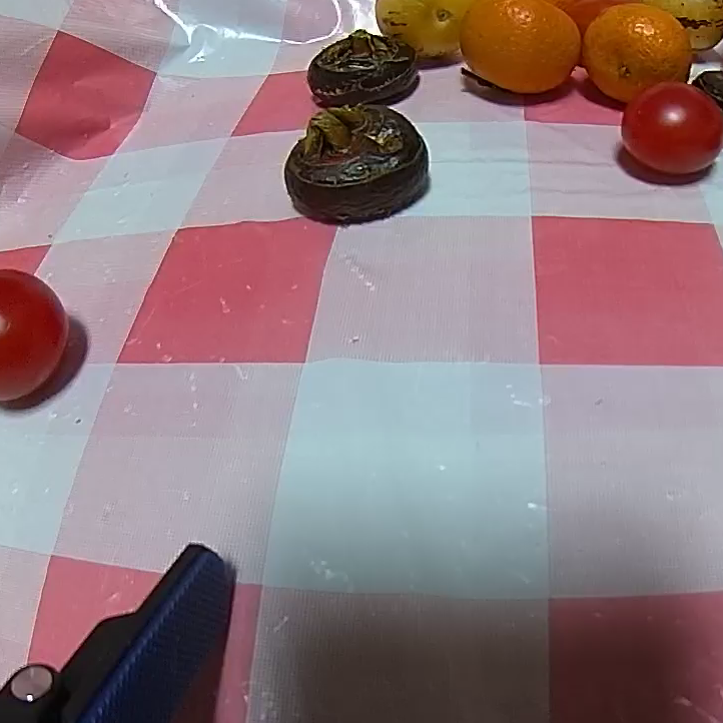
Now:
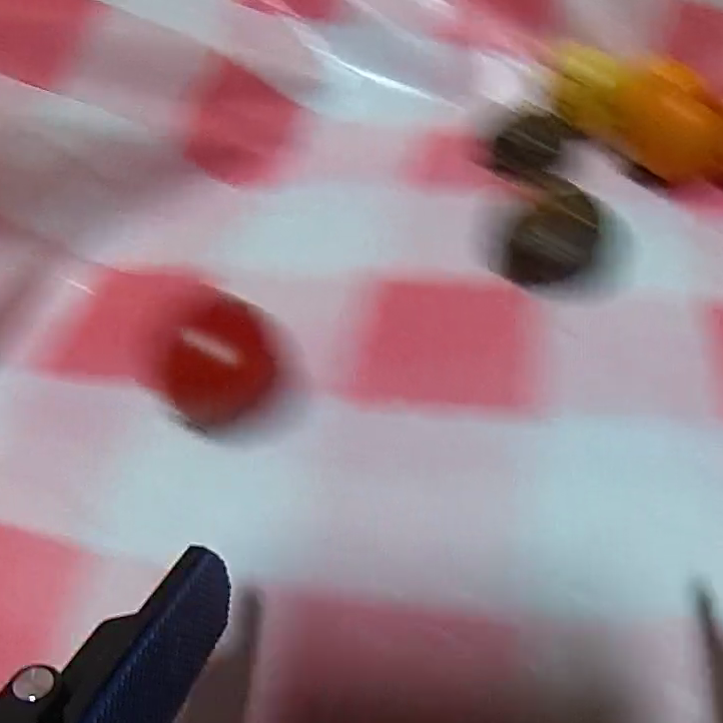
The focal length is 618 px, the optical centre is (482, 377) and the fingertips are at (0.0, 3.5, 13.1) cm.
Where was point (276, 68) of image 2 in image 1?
[126, 38]
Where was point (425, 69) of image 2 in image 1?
[278, 17]
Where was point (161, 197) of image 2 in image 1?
[14, 182]
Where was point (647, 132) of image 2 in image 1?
[488, 42]
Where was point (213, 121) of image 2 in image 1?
[61, 101]
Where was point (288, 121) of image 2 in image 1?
[140, 89]
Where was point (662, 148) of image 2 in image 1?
[504, 57]
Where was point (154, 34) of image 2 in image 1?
[5, 27]
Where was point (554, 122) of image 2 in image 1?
[383, 45]
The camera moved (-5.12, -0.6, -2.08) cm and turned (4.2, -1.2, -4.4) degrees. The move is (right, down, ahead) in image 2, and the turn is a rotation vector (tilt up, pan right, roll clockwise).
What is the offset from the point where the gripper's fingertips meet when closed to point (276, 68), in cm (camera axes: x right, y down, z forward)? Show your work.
Same point in image 1: (126, 38)
Lens distortion: too large to triangulate
Depth by eye: about 25.4 cm
Right of the camera: about -9.8 cm
Down from the camera: about -14.6 cm
Offset = (right, down, depth) - fingertips = (-9.8, -14.6, 25.4) - (0.0, 3.5, 13.1) = (-9.8, -18.1, 12.3) cm
If I closed now, would that point be between the fingertips? no
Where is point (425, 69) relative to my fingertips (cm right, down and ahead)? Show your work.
Same point in image 1: (278, 17)
Lens distortion: too large to triangulate
Depth by eye: about 28.7 cm
Right of the camera: about -3.0 cm
Down from the camera: about -15.8 cm
Offset = (right, down, depth) - fingertips = (-3.0, -15.8, 28.7) - (0.0, 3.5, 13.1) = (-3.0, -19.3, 15.6) cm
If I closed now, would that point be between the fingertips? no
